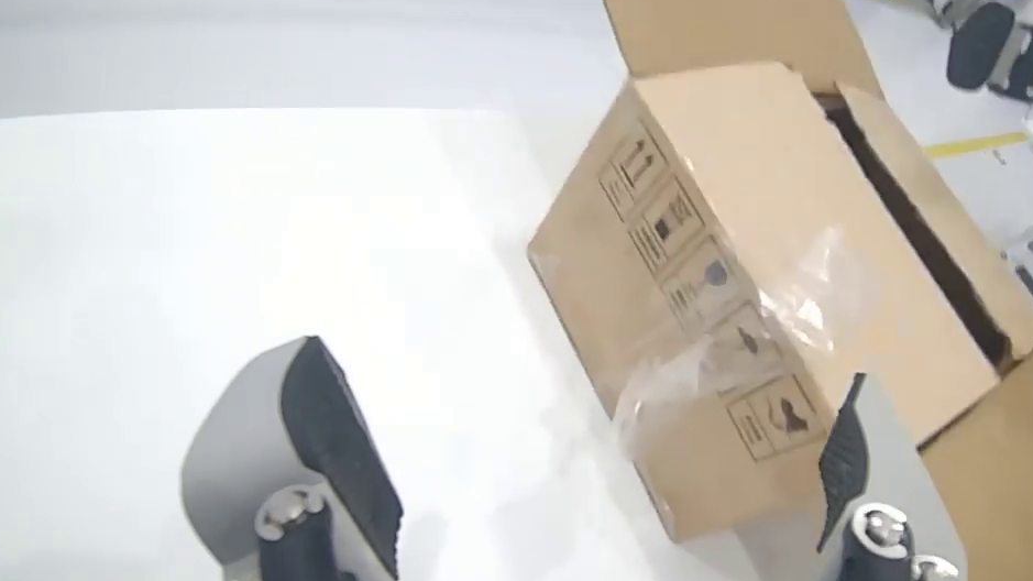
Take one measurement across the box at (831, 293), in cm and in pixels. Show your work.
Real span ≈ 29.1 cm
Edges: (624, 433), (961, 207)
Apparent span = √((961 - 624)² + (433 - 207)²) = 406 px
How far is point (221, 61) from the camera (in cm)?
100.7
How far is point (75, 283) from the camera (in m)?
0.25
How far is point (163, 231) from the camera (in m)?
0.28
